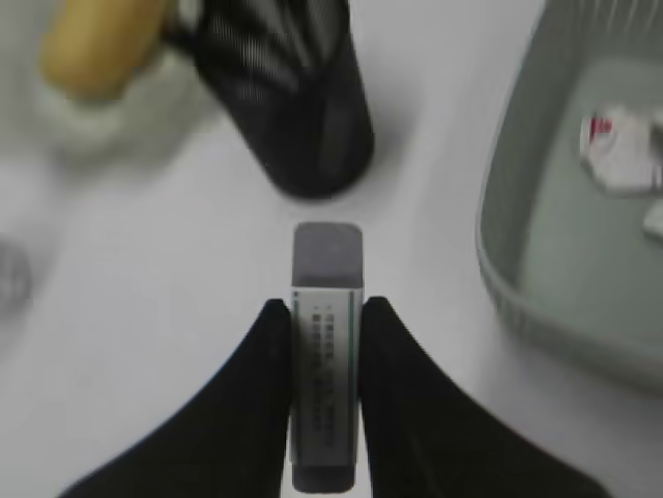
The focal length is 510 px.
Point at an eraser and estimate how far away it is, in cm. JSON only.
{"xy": [327, 269], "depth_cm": 10.5}
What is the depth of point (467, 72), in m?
0.33
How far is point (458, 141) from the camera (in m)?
0.32
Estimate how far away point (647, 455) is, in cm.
23.9
